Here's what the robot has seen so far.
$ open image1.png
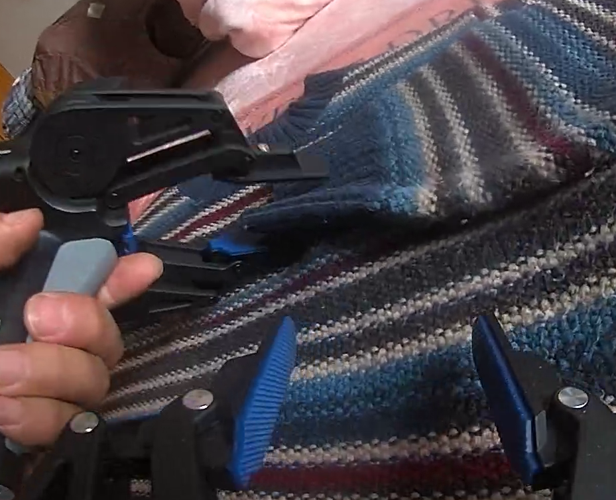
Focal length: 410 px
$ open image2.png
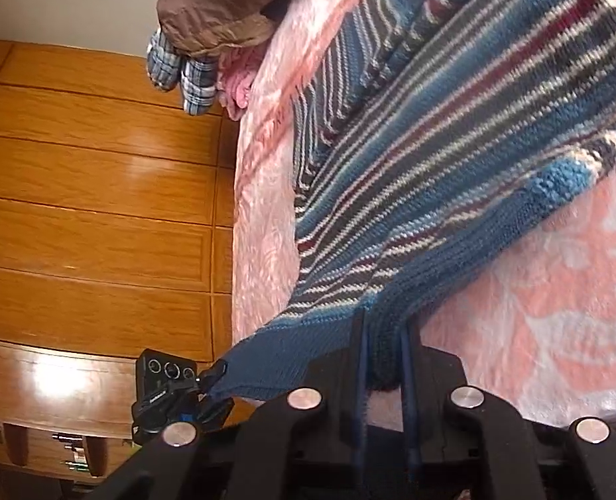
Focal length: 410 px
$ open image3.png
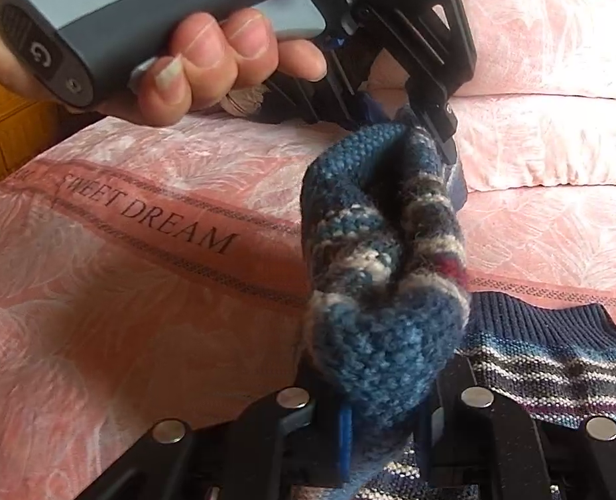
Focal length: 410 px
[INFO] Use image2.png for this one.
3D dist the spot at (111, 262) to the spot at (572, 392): 87.6 in
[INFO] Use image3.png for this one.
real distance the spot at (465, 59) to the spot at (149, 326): 14.9 in
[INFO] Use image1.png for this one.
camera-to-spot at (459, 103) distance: 7.2 in
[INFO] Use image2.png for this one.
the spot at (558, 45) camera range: 8.1 in
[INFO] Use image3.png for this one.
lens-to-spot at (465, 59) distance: 6.7 in
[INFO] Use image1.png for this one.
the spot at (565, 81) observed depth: 5.4 in
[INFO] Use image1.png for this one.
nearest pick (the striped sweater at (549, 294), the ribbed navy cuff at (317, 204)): The striped sweater
